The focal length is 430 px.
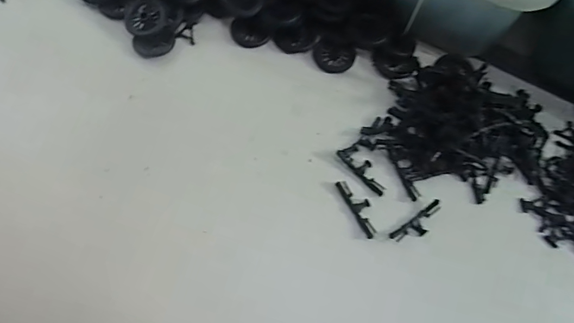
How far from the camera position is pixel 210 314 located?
0.329 meters

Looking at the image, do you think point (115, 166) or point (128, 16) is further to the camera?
point (128, 16)

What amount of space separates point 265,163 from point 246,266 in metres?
0.084

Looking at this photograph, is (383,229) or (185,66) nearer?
(383,229)

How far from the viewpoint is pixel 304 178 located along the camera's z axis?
0.351 metres

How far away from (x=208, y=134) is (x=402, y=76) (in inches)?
6.97

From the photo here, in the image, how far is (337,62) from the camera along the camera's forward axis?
0.388 metres

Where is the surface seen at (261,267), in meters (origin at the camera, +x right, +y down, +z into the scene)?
(-0.020, 0.082, 0.337)

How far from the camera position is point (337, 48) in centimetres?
39.2

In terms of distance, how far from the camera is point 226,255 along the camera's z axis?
0.339 meters

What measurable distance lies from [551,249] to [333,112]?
0.199m

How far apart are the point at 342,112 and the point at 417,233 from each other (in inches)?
4.57

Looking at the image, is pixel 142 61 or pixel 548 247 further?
pixel 142 61

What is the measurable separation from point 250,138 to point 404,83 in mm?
143

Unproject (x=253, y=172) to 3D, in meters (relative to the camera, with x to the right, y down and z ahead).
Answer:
(-0.027, 0.009, 0.354)

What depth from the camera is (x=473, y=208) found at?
13.58 inches

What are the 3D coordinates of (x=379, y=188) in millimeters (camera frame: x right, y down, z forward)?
(74, 22, 347)

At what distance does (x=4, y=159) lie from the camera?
342 mm

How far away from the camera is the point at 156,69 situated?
0.377 metres

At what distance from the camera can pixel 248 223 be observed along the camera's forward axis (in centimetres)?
34.6
